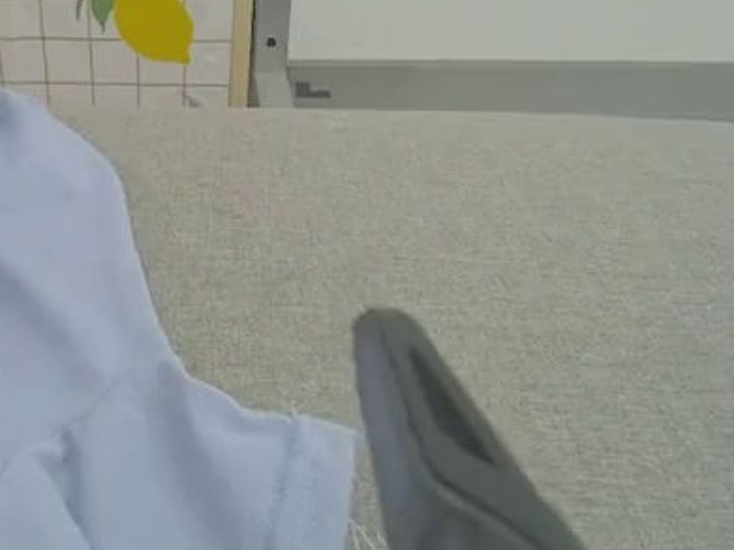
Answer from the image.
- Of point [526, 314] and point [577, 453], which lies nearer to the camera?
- point [577, 453]
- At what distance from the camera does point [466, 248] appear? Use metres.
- 0.38 m
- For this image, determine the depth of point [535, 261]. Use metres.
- 0.38 m
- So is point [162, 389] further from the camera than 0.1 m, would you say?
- yes
